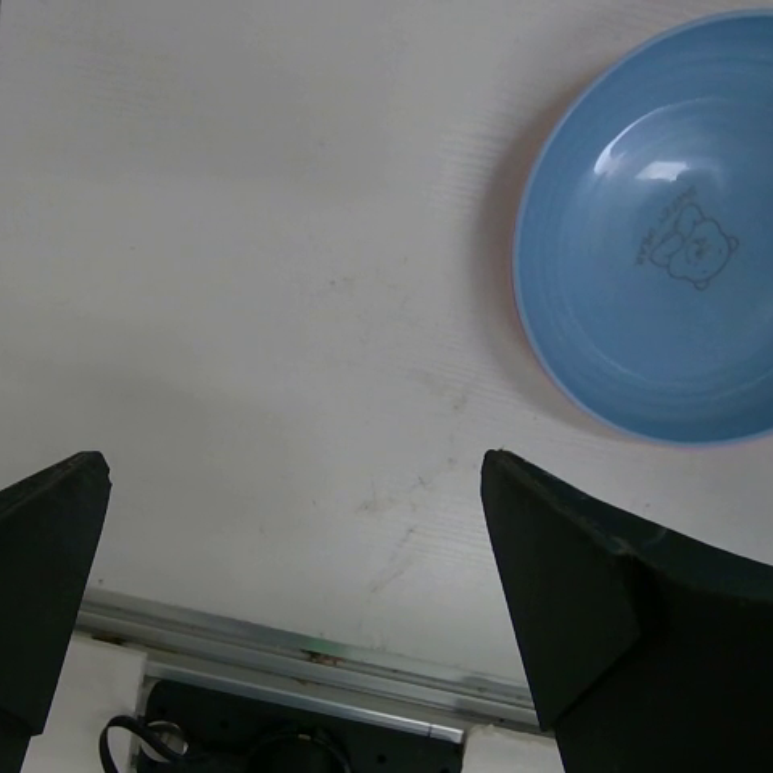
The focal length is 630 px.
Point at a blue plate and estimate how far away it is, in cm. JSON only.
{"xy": [669, 250], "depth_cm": 31.4}
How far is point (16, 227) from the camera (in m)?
0.34
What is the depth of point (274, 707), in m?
0.39
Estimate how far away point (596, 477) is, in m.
0.35
